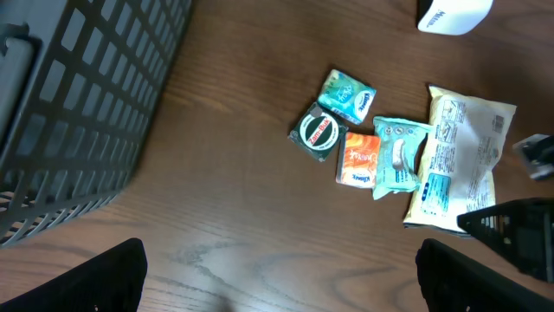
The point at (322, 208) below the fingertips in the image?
No.
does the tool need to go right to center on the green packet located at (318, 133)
Yes.
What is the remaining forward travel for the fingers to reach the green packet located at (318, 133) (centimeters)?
Approx. 30.5 centimeters.
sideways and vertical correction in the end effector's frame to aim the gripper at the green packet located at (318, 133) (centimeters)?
Right: 5.6 centimeters, then down: 7.5 centimeters.
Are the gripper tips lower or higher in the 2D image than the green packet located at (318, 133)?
Lower.
